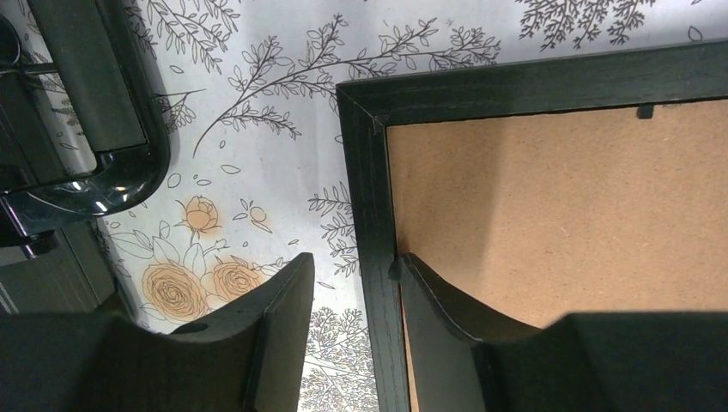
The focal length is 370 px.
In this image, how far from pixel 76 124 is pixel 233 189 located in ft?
0.254

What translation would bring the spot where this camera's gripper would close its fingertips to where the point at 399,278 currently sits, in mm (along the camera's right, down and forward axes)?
(16, 10, 5)

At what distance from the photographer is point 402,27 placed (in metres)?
0.124

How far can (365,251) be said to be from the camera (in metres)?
0.156

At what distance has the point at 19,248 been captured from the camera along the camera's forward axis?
143 mm

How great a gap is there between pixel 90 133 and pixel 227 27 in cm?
6.5

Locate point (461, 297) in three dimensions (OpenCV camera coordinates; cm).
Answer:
(2.5, 2.2, 9.5)

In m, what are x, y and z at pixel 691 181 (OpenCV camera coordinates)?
(0.109, -0.010, 0.122)

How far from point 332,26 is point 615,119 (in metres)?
0.099

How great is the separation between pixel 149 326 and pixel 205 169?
115 mm

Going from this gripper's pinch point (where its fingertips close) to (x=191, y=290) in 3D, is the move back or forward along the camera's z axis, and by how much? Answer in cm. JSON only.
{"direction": "forward", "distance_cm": 4.7}

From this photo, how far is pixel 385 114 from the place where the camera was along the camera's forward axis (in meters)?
0.128

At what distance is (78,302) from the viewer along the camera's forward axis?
17.1 centimetres

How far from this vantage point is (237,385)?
0.056 metres

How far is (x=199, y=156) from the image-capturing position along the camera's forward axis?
161 millimetres

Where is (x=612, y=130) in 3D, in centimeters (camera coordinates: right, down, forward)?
(8.1, -2.6, 12.0)

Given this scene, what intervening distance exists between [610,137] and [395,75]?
0.074 m

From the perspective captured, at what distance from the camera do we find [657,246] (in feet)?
0.436

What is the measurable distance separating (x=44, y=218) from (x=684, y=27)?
9.04 inches

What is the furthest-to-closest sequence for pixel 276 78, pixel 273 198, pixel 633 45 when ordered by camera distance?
pixel 273 198, pixel 276 78, pixel 633 45

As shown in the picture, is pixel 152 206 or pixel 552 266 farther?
pixel 152 206

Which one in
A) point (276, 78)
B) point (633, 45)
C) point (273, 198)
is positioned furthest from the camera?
point (273, 198)

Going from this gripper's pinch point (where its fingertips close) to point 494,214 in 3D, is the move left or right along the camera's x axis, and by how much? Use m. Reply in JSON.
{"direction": "right", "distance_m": 0.051}

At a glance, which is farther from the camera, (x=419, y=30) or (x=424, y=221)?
(x=424, y=221)

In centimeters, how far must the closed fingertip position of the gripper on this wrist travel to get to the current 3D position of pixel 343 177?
3.3

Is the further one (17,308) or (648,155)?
(17,308)

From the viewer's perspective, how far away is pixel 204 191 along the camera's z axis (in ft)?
0.552
